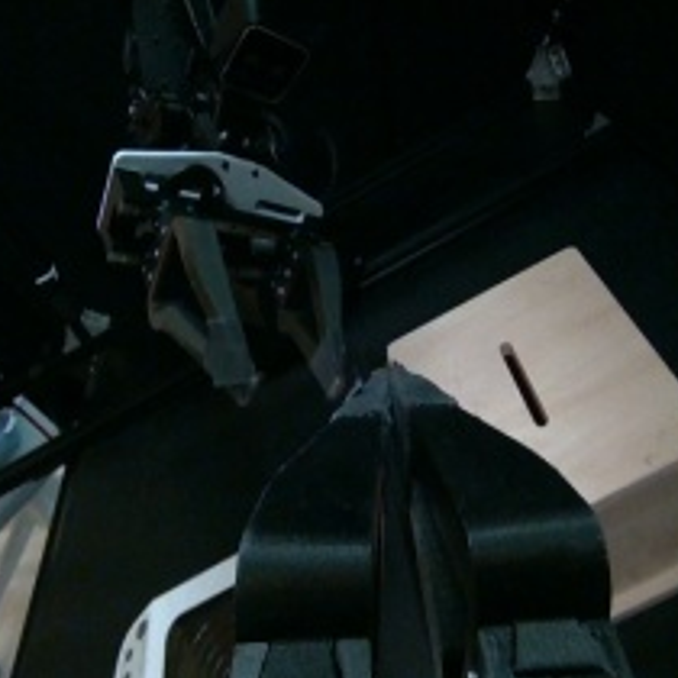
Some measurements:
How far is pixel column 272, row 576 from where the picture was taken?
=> 7.2 centimeters
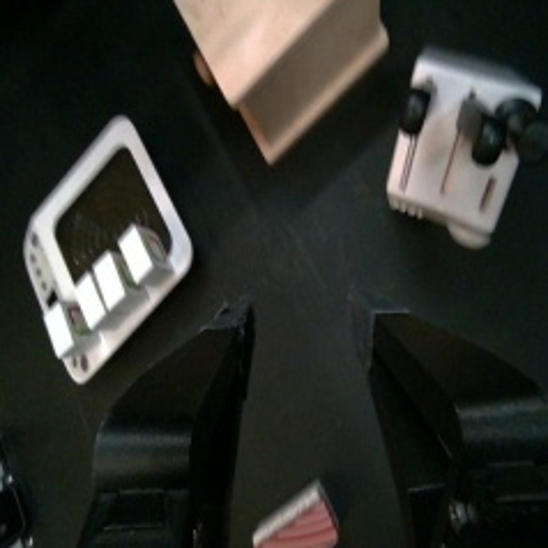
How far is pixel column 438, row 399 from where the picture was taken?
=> 7.7 centimeters
